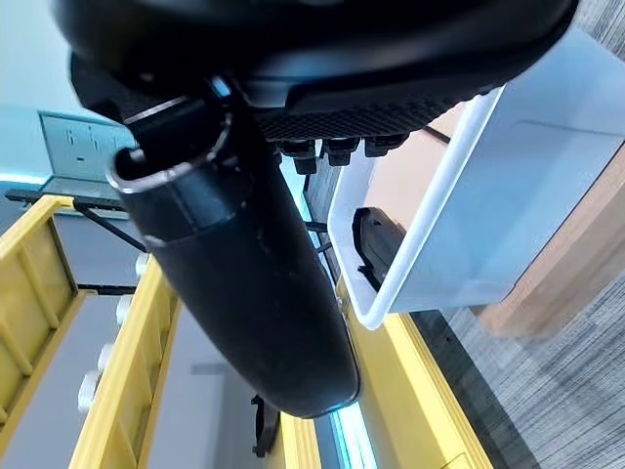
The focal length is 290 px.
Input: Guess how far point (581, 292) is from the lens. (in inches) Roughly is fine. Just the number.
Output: 20
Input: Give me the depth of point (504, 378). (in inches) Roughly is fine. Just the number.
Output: 30
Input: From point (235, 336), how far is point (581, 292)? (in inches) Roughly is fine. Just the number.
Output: 26
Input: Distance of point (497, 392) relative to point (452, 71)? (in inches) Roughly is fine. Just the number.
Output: 38
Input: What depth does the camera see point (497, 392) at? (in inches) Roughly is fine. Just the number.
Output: 31
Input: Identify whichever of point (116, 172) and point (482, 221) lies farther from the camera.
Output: point (482, 221)
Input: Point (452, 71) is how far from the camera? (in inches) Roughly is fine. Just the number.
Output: 2
